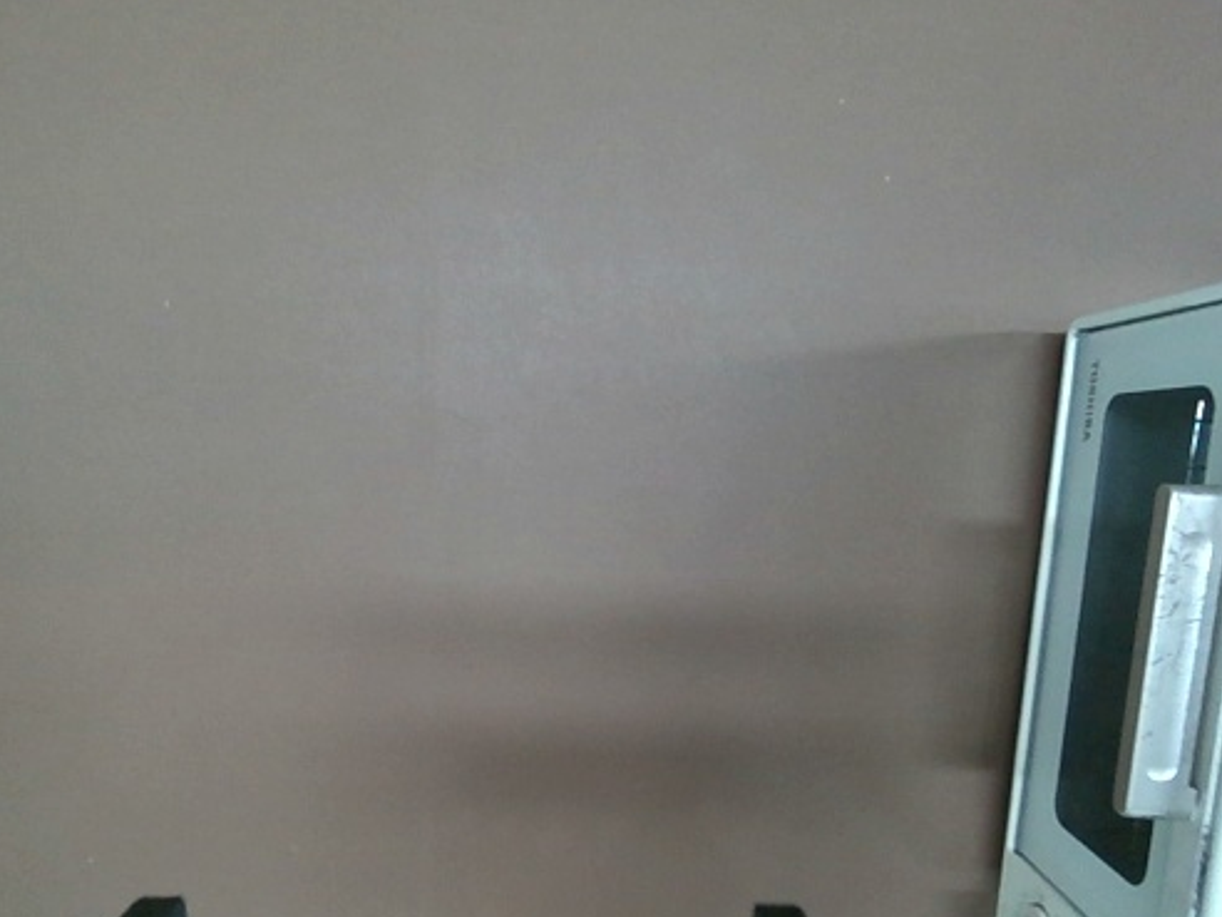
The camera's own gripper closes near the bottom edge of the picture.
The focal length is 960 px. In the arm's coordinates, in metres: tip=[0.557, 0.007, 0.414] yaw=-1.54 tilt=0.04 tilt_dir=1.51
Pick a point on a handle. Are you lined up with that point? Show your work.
Handle: at (1195, 518)
Spot straight below the gripper: (562, 577)
Gap right in the image ≈ 0.251 m
Gap up in the image ≈ 0.042 m
Image right, in the arm's axes = (cos(yaw), sin(yaw)) = (cos(-1.54), sin(-1.54)) = (0.031, -1.000)
Image up, in the arm's axes = (-sin(yaw), cos(yaw)) = (1.000, 0.031)
Move = gap right · image right + gap up · image up = 0.251 · (0.031, -1.000) + 0.042 · (1.000, 0.031) = (0.050, -0.250) m
Target = tip + move = (0.557, 0.007) + (0.050, -0.250) = (0.607, -0.243) m
Length of the move = √(0.050² + (-0.250)²) = 0.255 m
Lined up (within 0.02 m)? 0.255 ≥ 0.02, so no
